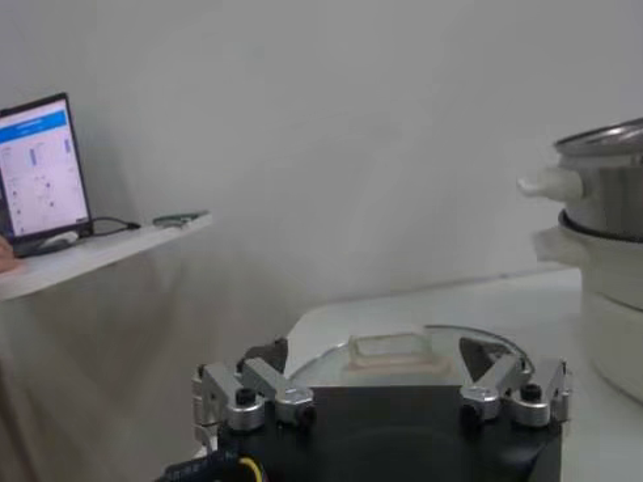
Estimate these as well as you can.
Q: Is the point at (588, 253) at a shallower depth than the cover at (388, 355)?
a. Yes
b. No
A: a
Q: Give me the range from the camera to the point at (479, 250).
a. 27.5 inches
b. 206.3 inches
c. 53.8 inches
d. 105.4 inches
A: a
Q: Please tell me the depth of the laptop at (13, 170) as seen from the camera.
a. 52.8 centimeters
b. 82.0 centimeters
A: b
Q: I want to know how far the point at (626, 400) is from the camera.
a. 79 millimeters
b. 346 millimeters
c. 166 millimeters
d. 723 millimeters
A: b
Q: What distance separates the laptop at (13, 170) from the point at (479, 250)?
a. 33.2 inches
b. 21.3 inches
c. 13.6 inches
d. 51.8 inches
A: a
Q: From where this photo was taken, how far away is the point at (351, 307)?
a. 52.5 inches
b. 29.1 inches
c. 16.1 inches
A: b
